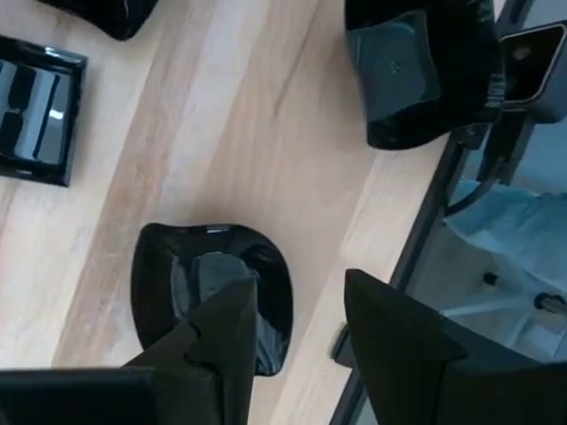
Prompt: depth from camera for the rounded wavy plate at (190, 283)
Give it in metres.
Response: 0.190 m

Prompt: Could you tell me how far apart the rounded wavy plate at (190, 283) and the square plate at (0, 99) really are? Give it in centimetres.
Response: 12.5 cm

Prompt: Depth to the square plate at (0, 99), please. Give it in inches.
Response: 6.7 in

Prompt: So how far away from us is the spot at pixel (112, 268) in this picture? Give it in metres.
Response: 0.204 m

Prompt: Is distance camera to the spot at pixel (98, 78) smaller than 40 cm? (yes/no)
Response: yes

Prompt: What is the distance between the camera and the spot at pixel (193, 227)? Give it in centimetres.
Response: 20.1 cm

